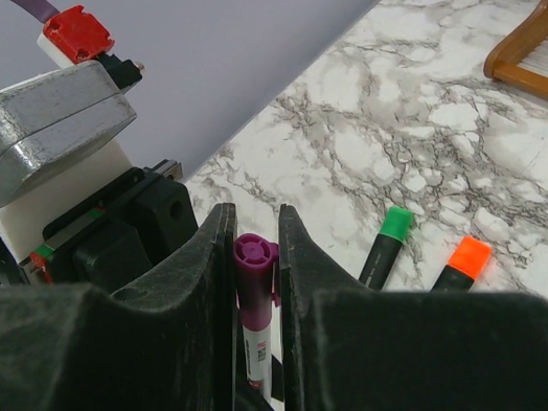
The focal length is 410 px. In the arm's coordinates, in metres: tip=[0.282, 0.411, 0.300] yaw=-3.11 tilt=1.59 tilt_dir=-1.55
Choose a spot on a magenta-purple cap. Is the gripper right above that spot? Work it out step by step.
Magenta-purple cap: at (255, 254)
Spot straight below the gripper: (430, 385)
Offset right in the picture ≈ 0.010 m (measured in the arm's xy plane; from this camera angle, the point appears left of the landing spot)
Offset up in the picture ≈ -0.026 m (measured in the arm's xy plane; from this camera angle, the point appears above the landing spot)
Picture right, in the arm's axes = (cos(yaw), sin(yaw)) = (cos(-3.11), sin(-3.11)) = (-1.000, -0.032)
Picture up, in the arm's axes = (-sin(yaw), cos(yaw)) = (0.032, -1.000)
Move = offset right × picture right + offset up × picture up = 0.010 × (-1.000, -0.032) + (-0.026) × (0.032, -1.000) = (-0.011, 0.026) m
Goal = tip + move = (0.282, 0.411) + (-0.011, 0.026) = (0.271, 0.437) m
Distance to move = √((-0.011)² + 0.026²) = 0.028 m
Lined up (within 0.02 m)? 0.028 ≥ 0.02, so no
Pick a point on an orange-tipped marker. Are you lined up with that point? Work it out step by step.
Orange-tipped marker: at (466, 264)
Spot straight below the gripper: (430, 385)
Offset right in the picture ≈ 0.058 m
Offset up in the picture ≈ 0.089 m
Picture right, in the arm's axes = (cos(yaw), sin(yaw)) = (cos(-3.11), sin(-3.11)) = (-1.000, -0.032)
Picture up, in the arm's axes = (-sin(yaw), cos(yaw)) = (0.032, -1.000)
Move = offset right × picture right + offset up × picture up = 0.058 × (-1.000, -0.032) + 0.089 × (0.032, -1.000) = (-0.055, -0.091) m
Goal = tip + move = (0.282, 0.411) + (-0.055, -0.091) = (0.227, 0.320) m
Distance to move = √((-0.055)² + (-0.091)²) = 0.106 m
Lined up (within 0.02 m)? 0.106 ≥ 0.02, so no
